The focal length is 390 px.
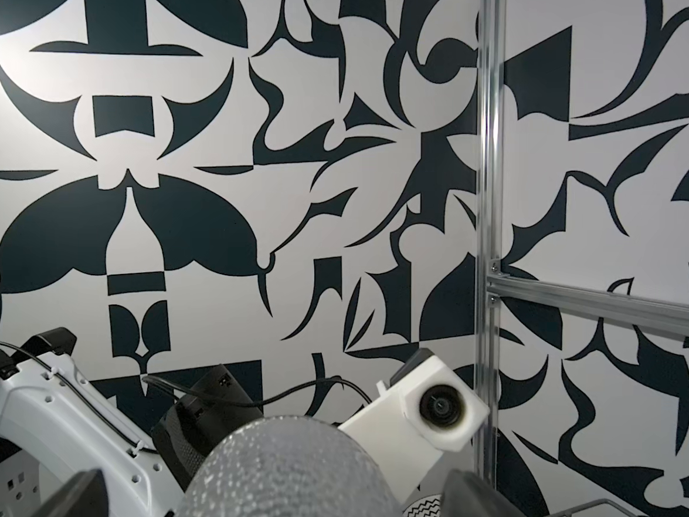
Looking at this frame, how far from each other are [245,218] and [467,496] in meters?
0.64

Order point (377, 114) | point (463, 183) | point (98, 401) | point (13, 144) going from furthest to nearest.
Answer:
point (463, 183), point (377, 114), point (13, 144), point (98, 401)

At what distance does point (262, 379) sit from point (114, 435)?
44.2cm

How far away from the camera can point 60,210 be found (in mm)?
574

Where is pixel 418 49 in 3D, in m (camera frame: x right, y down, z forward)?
(0.129, -0.363, 0.770)

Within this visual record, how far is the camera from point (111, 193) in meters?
0.60

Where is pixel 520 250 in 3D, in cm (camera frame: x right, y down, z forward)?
(31.5, -1.3, 79.2)

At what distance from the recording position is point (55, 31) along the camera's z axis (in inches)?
21.68

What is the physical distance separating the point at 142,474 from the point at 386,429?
0.20 meters

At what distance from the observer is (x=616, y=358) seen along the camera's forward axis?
2.128 feet

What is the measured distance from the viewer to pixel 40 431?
0.925ft

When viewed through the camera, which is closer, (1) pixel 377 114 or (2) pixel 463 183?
(1) pixel 377 114

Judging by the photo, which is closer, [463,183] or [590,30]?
[590,30]

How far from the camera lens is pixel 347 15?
0.71 metres

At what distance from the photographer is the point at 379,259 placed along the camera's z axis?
30.97 inches

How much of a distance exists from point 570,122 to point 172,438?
0.70 meters

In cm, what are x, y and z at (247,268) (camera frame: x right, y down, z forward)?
(-18.2, 1.7, 69.6)

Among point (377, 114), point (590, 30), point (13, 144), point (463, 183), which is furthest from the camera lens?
point (463, 183)

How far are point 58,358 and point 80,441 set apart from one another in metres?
0.09

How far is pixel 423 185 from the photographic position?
80.3 cm

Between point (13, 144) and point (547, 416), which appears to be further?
point (547, 416)

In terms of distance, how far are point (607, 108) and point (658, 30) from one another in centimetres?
9.4

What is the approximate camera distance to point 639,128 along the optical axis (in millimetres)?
593
